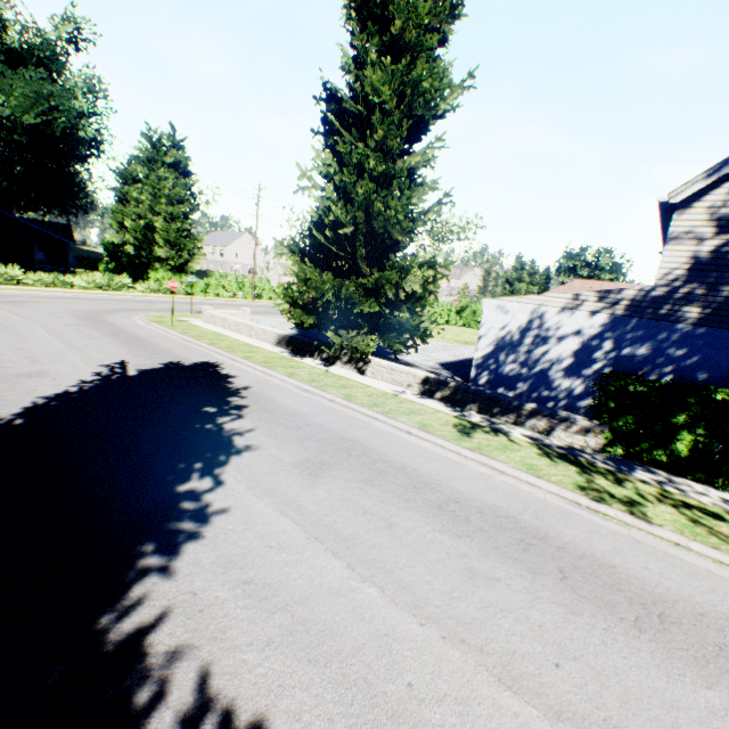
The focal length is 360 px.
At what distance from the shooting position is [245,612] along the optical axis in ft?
12.5

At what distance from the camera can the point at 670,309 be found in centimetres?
1073

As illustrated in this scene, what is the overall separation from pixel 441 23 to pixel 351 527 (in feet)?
53.3

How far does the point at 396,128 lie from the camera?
1357cm

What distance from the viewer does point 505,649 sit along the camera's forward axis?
3.76 meters

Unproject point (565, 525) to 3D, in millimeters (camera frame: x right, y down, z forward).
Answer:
(3357, 2691, 6086)

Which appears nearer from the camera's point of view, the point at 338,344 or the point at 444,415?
the point at 444,415

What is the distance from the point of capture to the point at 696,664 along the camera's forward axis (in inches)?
153

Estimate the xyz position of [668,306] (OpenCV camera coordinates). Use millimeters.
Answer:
(8959, -1698, 10758)

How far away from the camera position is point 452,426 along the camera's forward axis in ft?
31.7

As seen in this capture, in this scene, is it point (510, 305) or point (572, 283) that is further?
point (572, 283)

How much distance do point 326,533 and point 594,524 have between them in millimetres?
4608

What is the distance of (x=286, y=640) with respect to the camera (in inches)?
140

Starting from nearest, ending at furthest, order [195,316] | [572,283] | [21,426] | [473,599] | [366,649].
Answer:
[366,649], [473,599], [21,426], [195,316], [572,283]

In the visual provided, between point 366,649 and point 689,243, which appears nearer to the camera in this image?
point 366,649

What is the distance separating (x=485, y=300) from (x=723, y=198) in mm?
6898

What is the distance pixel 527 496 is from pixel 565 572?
1950 millimetres

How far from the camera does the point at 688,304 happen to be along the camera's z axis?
10.5 m

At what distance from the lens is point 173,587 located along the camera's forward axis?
3.98 meters

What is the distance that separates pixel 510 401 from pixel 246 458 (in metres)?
7.33

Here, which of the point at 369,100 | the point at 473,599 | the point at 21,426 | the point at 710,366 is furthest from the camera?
the point at 369,100

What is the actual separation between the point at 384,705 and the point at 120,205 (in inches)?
2597

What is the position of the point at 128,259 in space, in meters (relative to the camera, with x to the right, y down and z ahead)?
(-31.94, -14.24, 49.25)
